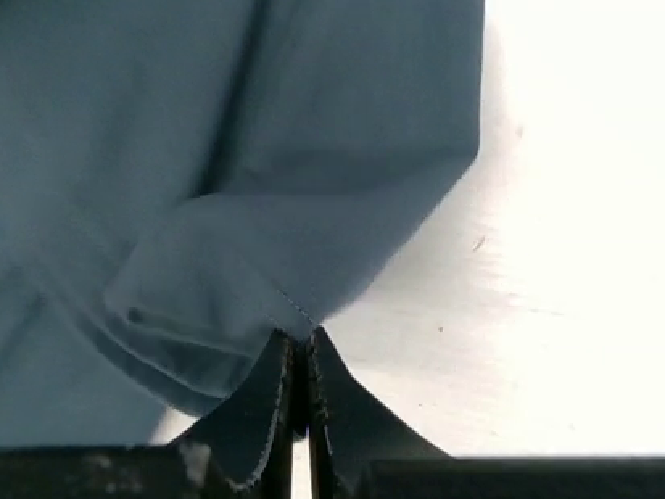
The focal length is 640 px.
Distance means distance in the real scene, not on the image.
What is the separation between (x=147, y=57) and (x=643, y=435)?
0.654 feet

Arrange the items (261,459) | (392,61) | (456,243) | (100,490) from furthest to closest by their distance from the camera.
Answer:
(456,243), (392,61), (261,459), (100,490)

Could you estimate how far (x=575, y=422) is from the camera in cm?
21.6

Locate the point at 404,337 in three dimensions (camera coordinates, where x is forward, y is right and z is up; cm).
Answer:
(21.4, 2.4, -2.9)

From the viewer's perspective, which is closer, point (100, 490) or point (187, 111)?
point (100, 490)

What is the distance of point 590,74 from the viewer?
0.183m

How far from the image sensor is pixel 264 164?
0.188 meters

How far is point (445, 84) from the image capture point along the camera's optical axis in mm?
179

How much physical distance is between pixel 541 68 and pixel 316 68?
0.065m

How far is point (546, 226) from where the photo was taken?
7.78 inches

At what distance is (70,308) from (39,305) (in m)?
0.015

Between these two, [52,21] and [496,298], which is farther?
[496,298]

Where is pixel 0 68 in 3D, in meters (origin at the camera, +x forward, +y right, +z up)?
(0.186, -0.100, 0.055)

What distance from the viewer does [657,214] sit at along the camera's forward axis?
0.193m

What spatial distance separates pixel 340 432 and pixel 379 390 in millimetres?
136

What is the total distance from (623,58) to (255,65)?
105 mm

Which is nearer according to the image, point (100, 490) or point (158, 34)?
point (100, 490)

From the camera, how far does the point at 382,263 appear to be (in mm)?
196

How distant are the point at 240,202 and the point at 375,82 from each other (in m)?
0.052

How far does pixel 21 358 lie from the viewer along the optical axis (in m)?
0.222

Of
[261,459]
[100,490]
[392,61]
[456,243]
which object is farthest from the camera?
[456,243]

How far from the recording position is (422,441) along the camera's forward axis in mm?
85

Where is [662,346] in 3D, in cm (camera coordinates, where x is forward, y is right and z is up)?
(20.4, 10.5, -3.1)
